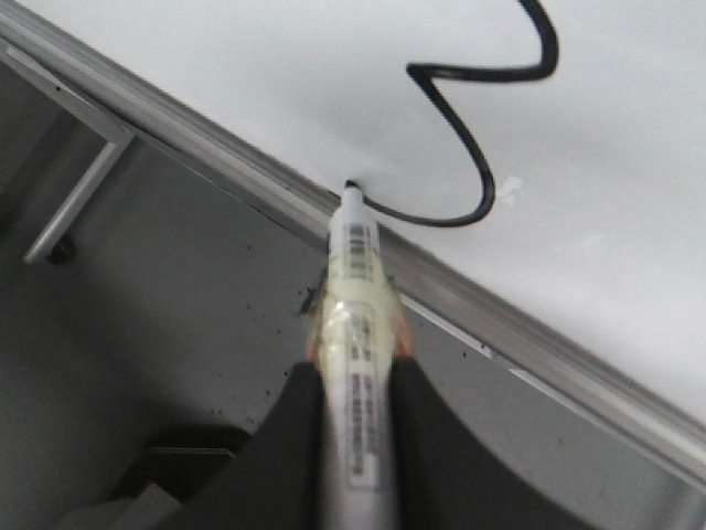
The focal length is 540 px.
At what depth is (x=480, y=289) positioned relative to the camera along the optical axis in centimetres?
17.2

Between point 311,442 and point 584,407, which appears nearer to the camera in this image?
point 311,442

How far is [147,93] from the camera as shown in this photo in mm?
192

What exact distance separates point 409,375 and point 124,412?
1.050m

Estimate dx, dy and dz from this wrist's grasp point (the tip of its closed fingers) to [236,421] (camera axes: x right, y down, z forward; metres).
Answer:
(-0.221, 0.274, 0.871)

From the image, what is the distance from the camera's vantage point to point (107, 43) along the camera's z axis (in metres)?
0.185

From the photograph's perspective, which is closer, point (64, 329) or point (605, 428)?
point (605, 428)

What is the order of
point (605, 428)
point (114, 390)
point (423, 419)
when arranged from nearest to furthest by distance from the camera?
1. point (423, 419)
2. point (605, 428)
3. point (114, 390)

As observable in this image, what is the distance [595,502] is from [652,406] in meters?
0.898

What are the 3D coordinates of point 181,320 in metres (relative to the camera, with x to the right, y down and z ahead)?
(-0.337, 0.129, 1.037)

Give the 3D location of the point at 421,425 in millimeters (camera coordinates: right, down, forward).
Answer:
(10, 27, 86)

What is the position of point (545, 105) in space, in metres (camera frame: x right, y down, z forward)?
(0.042, -0.033, 0.121)

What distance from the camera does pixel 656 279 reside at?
0.135m

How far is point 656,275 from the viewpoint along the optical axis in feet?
0.440

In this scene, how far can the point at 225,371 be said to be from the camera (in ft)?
3.310

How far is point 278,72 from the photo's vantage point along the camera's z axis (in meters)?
0.155

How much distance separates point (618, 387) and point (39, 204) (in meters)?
1.154

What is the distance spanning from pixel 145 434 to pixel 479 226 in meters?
1.008

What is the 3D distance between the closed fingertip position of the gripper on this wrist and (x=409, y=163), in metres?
0.068

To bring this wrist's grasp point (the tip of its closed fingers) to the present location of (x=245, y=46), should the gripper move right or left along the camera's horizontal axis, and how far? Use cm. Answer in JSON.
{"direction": "left", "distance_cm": 3.3}

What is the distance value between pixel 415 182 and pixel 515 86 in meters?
0.042

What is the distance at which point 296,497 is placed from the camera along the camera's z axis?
0.225 ft

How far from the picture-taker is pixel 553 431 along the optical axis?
3.110 feet

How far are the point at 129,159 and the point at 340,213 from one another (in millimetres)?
1069

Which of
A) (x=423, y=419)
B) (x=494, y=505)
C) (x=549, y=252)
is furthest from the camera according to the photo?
(x=549, y=252)

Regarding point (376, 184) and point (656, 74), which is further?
point (376, 184)

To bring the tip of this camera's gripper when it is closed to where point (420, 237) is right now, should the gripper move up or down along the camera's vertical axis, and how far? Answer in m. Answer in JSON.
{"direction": "up", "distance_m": 0.037}
